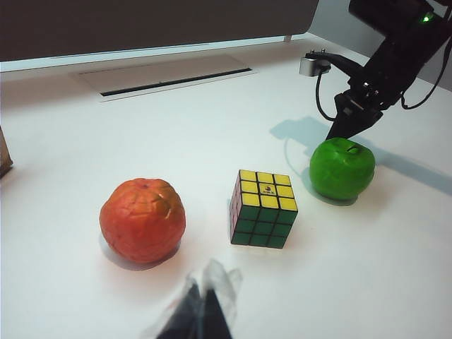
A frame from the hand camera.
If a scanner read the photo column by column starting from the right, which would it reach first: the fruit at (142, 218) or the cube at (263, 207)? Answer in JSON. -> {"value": "the cube"}
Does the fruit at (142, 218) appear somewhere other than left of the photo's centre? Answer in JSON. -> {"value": "no"}
